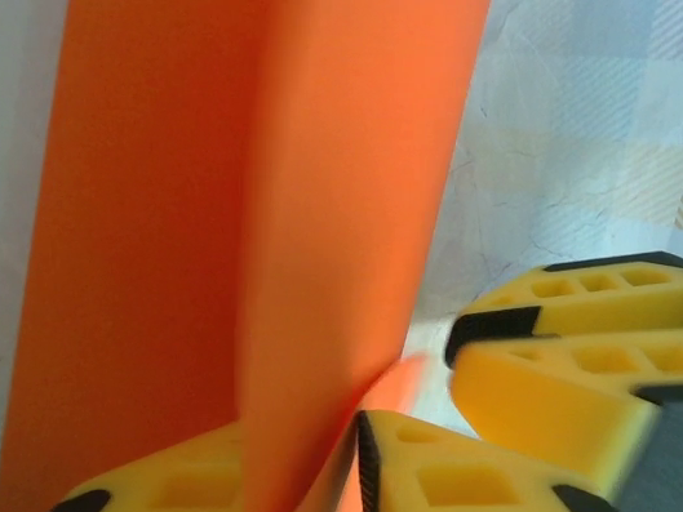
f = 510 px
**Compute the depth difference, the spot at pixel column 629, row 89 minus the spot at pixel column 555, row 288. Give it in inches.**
About 4.4 in.

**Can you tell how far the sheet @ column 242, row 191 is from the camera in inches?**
About 3.1 in.

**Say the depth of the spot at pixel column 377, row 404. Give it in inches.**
About 5.0 in.

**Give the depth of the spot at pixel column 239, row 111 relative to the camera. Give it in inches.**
About 2.9 in.

